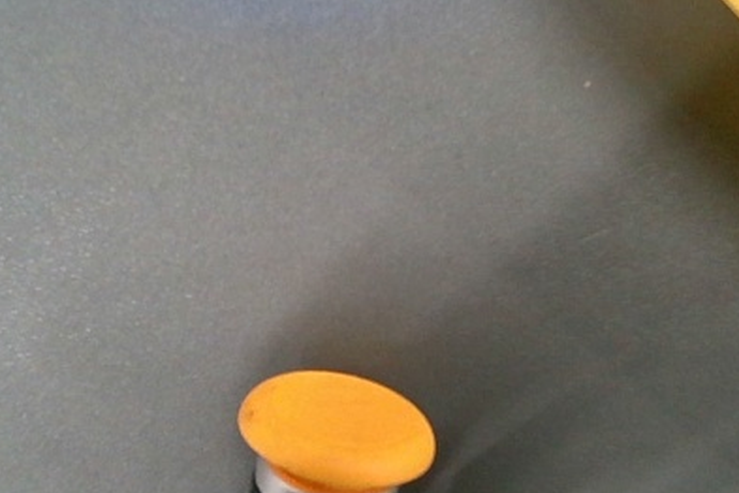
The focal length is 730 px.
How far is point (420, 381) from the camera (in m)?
0.159
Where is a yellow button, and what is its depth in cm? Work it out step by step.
Location: (339, 431)
Edges: (242, 402), (430, 464)
Span in pixels = √((430 − 242)² + (464 − 402)²) = 198 px
True span ≈ 3.8 cm
Depth = focal length × true span ÷ span in pixels = 730 × 3.8 ÷ 198 = 14.0 cm
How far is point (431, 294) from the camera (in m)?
0.153
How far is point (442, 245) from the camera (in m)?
0.149
